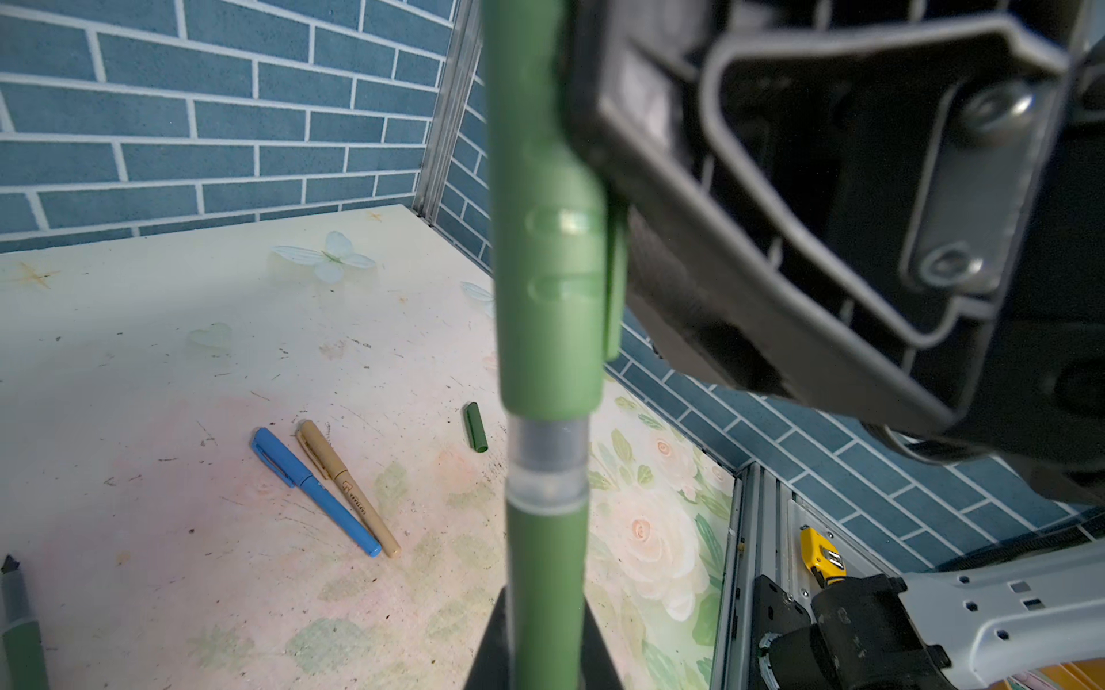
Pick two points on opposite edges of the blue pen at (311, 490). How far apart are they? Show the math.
True span ≈ 13.4 cm
Edge pixels: (254, 434), (377, 554)
Apparent span = sqrt((377 - 254)^2 + (554 - 434)^2) = 172 px
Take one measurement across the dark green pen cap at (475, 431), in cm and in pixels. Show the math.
True span ≈ 5.3 cm
Edge pixels: (469, 404), (480, 452)
Apparent span = sqrt((480 - 469)^2 + (452 - 404)^2) = 49 px
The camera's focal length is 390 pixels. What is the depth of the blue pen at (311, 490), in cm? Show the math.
Distance from the camera = focal length * true span / apparent span = 390 * 13.4 / 172 = 30.4 cm
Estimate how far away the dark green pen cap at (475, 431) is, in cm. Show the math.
Distance from the camera = focal length * true span / apparent span = 390 * 5.3 / 49 = 42.2 cm
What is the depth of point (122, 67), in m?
0.322
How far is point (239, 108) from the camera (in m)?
0.404
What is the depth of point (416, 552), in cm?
31.8
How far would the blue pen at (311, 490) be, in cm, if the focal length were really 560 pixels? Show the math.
Distance from the camera = focal length * true span / apparent span = 560 * 13.4 / 172 = 43.6 cm
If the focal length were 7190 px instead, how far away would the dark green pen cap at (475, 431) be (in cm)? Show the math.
Distance from the camera = focal length * true span / apparent span = 7190 * 5.3 / 49 = 777.7 cm
